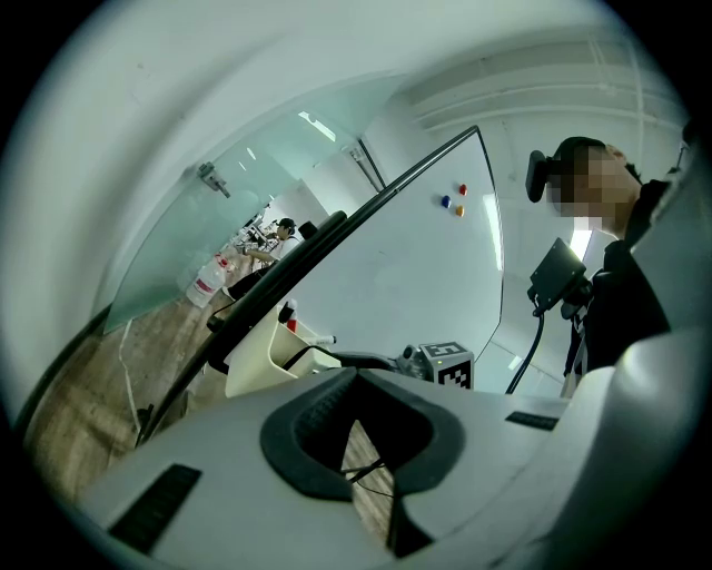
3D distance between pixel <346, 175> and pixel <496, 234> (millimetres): 3416
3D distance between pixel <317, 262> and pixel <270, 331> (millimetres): 118
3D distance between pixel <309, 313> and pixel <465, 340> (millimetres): 706
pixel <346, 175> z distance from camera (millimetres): 3144
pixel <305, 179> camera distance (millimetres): 2849
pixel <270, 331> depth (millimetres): 181
